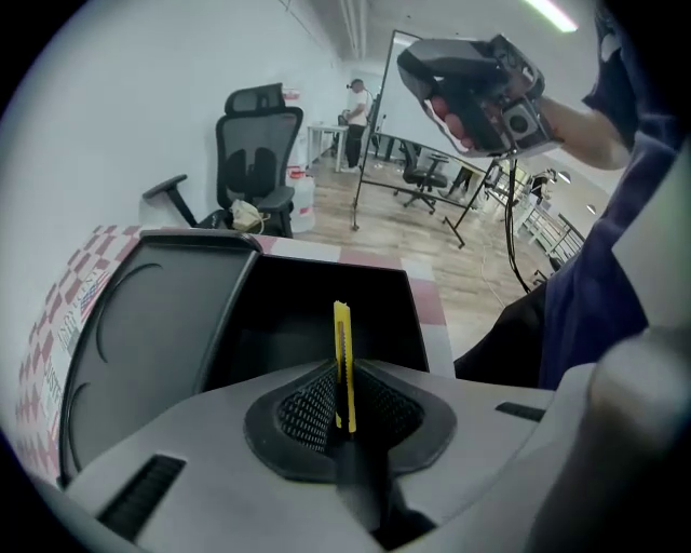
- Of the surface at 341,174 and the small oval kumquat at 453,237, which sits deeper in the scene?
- Not in this picture
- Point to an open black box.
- 323,302
